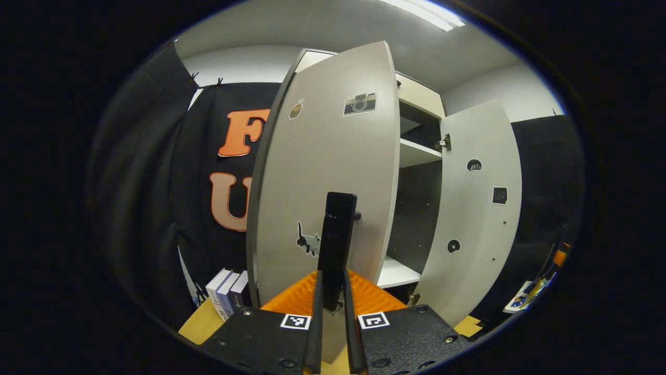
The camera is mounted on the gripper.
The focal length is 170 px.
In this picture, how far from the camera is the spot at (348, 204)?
around 13.0 centimeters
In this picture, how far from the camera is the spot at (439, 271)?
around 35.2 centimeters
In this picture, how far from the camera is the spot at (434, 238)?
around 41.9 centimeters
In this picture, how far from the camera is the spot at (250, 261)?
around 30.2 centimeters
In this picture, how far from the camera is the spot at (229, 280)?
around 37.7 centimeters
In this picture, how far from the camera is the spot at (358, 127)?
around 17.2 centimeters
